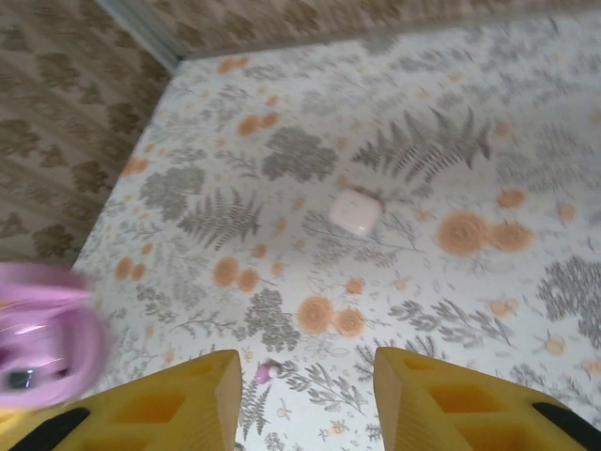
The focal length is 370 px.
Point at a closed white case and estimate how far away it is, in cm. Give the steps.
Position in the image: (354, 212)
Edges: (336, 198), (376, 222)
Apparent size = √((376 - 336)² + (222 - 198)²) = 47 px
Physical size ≈ 5.4 cm
Distance from the camera = focal length · physical size / apparent size = 370 · 5.4 / 47 = 42.5 cm
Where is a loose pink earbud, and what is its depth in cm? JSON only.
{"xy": [266, 372], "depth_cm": 39.3}
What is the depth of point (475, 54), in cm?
43.2
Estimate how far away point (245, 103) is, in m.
0.606
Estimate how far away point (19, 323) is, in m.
0.142
